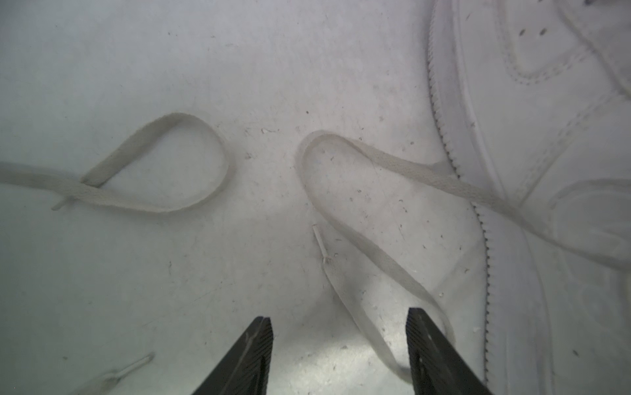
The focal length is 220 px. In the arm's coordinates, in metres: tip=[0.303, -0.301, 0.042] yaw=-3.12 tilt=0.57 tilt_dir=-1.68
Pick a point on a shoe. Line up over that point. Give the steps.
Shoe: at (531, 63)
Spot straight below the gripper: (323, 303)
Error right in the picture ≈ 0.074 m
Error up in the picture ≈ 0.094 m
Picture right, in the arm's axes = (cos(yaw), sin(yaw)) = (cos(-3.12), sin(-3.12)) = (-1.000, -0.022)
Picture up, in the arm's axes = (-sin(yaw), cos(yaw)) = (0.022, -1.000)
Move = error right · picture right + error up · picture up = 0.074 · (-1.000, -0.022) + 0.094 · (0.022, -1.000) = (-0.072, -0.096) m
Target = tip + move = (0.303, -0.301) + (-0.072, -0.096) = (0.231, -0.397) m
Length of the move = √((-0.072)² + (-0.096)²) = 0.120 m
Lined up before moving (within 0.02 m)? 0.120 ≥ 0.02, so no
